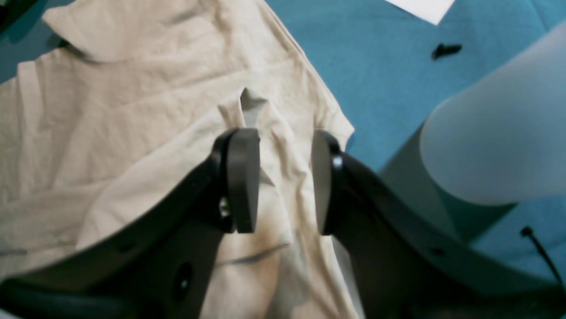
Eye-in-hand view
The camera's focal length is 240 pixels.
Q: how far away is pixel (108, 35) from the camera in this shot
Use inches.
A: 10.4 in
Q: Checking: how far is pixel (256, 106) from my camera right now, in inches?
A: 8.5 in
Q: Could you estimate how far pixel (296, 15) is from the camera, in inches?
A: 8.8 in
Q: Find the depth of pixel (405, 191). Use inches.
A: 7.1 in
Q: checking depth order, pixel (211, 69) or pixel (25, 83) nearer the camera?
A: Pixel (211, 69)
